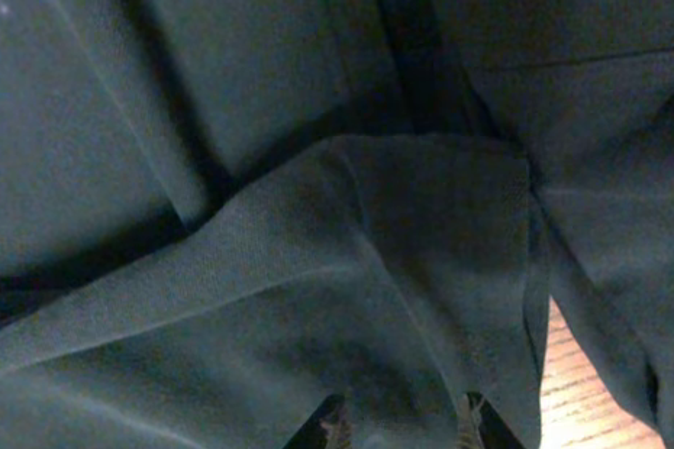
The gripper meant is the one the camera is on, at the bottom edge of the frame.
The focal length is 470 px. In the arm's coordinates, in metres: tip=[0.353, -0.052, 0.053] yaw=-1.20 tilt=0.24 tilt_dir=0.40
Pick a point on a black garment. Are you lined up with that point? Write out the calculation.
Black garment: pixel (236, 290)
Going straight down, the gripper lands at: (407, 342)
Error right in the picture ≈ -0.048 m
Error up in the picture ≈ 0.018 m
Picture right, in the arm's axes = (cos(yaw), sin(yaw)) = (cos(-1.20), sin(-1.20)) = (0.362, -0.932)
Picture up, in the arm's axes = (-sin(yaw), cos(yaw)) = (0.932, 0.362)
Move = error right × picture right + error up × picture up = -0.048 × (0.362, -0.932) + 0.018 × (0.932, 0.362) = (-0.001, 0.051) m
Goal = tip + move = (0.353, -0.052) + (-0.001, 0.051) = (0.352, -0.001) m
Distance to move = √((-0.001)² + 0.051²) = 0.051 m
Lined up (within 0.02 m)? 0.051 ≥ 0.02, so no
